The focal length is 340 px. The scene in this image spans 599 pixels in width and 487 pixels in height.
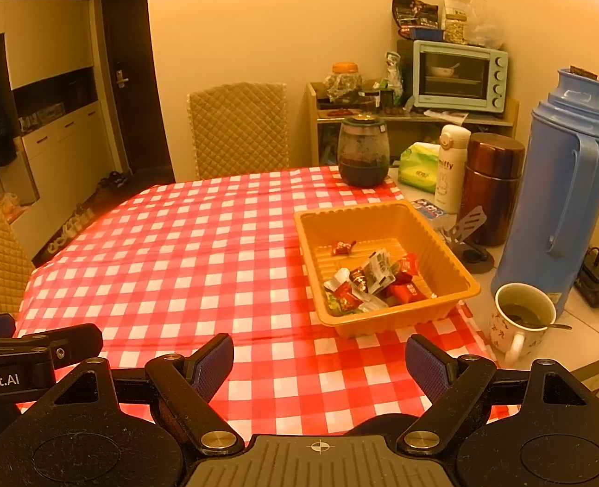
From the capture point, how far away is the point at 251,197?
2.613 ft

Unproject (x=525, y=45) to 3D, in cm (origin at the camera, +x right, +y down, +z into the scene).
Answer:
(89.5, -82.0, 101.0)

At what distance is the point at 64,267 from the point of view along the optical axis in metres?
0.609

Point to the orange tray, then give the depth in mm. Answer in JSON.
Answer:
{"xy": [457, 270], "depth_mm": 432}

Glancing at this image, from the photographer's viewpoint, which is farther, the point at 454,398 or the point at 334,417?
the point at 334,417

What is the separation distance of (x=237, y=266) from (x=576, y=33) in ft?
4.159

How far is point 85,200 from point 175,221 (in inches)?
96.51

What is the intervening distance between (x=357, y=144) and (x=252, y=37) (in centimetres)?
102.0

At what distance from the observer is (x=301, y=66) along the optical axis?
1.453m

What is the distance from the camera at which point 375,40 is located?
1.385 metres

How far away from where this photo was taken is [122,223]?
75.7 cm

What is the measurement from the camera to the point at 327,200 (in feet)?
2.487

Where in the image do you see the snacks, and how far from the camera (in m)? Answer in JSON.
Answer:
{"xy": [374, 281], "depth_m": 0.473}

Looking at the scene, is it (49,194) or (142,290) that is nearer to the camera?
(142,290)

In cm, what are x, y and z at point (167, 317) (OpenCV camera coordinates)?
(-20.0, 10.9, 48.8)

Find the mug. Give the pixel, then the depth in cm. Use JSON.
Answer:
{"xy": [526, 315], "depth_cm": 38.1}

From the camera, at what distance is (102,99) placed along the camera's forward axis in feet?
8.898

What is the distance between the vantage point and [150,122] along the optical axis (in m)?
3.011

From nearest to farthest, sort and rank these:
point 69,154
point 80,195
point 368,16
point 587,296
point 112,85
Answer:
point 587,296 → point 368,16 → point 69,154 → point 80,195 → point 112,85

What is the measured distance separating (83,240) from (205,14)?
121.0cm
